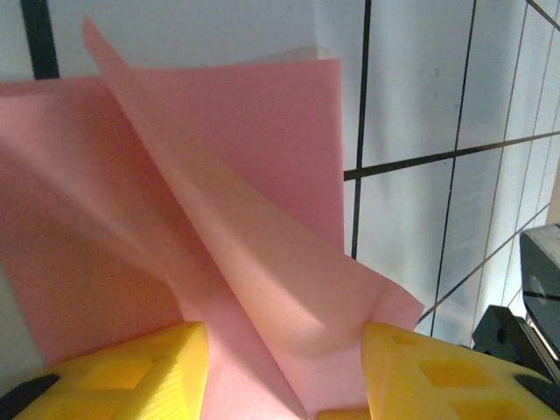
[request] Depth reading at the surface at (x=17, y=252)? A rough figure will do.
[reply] Estimated at 0.06 m.
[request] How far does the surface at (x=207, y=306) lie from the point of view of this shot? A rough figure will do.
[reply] Estimated at 0.10 m.
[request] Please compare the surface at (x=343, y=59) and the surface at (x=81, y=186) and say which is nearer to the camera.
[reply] That would be the surface at (x=81, y=186).
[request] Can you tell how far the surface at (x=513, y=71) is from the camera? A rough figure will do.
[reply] The camera is 0.25 m from the surface at (x=513, y=71).
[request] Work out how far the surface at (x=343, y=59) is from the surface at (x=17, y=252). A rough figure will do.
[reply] They're about 0.10 m apart.
